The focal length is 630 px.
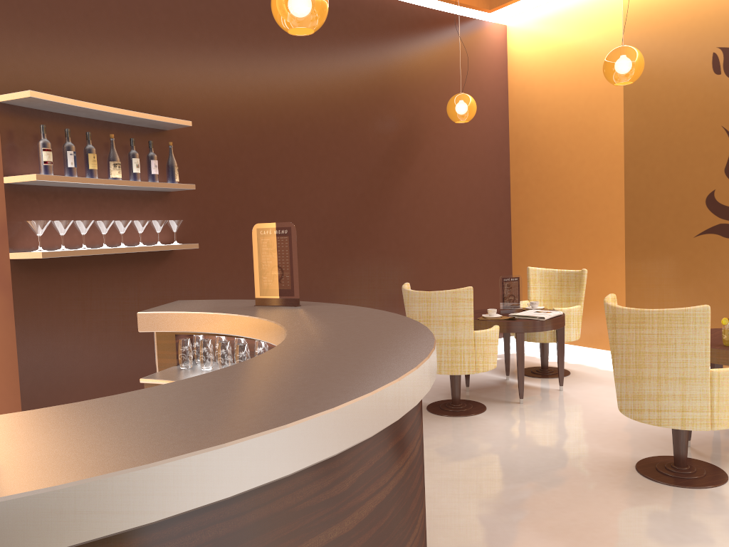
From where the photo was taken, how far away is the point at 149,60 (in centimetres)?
447

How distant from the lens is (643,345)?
337cm

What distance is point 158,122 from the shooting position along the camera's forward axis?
4.27 meters

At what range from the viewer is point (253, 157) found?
5304 mm

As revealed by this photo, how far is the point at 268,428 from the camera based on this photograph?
1.18 m

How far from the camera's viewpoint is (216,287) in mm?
5010

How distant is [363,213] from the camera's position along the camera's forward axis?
6269 millimetres

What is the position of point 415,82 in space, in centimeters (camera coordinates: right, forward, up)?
(54, 667, 201)

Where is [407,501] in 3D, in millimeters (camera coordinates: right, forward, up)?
(118, 1729, -623)

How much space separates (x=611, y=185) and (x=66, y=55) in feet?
16.6

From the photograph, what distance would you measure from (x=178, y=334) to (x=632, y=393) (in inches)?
96.7

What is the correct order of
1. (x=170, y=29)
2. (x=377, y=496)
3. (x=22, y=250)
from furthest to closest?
1. (x=170, y=29)
2. (x=22, y=250)
3. (x=377, y=496)

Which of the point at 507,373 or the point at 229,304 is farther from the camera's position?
the point at 507,373

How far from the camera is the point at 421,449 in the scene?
1962 millimetres

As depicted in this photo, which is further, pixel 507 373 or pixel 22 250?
pixel 507 373

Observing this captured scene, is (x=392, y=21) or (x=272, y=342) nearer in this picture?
(x=272, y=342)

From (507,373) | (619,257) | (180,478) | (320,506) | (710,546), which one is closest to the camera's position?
(180,478)

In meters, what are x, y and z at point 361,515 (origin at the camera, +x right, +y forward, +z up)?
(-0.01, 1.47, -0.56)

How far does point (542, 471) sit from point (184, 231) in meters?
3.00

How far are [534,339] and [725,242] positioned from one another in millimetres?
1856

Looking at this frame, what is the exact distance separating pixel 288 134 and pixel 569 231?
3.30 meters

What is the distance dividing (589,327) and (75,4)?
557 cm

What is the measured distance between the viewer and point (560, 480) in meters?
3.59
